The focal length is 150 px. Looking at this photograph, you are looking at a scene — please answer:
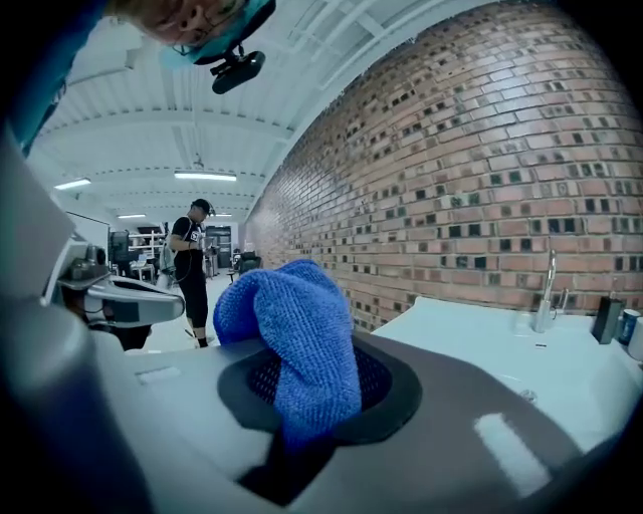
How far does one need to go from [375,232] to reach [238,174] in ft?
11.54

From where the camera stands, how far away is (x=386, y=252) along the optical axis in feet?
2.47

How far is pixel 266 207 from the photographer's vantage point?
2845mm

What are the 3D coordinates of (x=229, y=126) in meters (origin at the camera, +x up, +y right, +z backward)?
(1.781, -1.293, -1.519)

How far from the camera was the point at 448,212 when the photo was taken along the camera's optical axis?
48.7 cm

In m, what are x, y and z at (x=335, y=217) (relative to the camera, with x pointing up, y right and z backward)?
(0.280, 0.089, -1.095)

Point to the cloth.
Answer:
(302, 331)

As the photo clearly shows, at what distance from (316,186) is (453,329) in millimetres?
1344

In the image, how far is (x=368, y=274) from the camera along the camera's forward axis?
0.85 metres

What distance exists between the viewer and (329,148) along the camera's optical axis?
3.669 feet

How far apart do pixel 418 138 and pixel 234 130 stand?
2404mm

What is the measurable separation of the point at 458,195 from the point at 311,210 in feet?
3.73

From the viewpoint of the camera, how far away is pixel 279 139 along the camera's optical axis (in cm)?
179.1

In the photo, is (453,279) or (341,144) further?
(341,144)

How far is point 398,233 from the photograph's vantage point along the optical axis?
68.8cm

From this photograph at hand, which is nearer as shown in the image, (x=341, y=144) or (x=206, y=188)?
(x=341, y=144)

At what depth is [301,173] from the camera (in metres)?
1.54

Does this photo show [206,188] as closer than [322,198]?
No
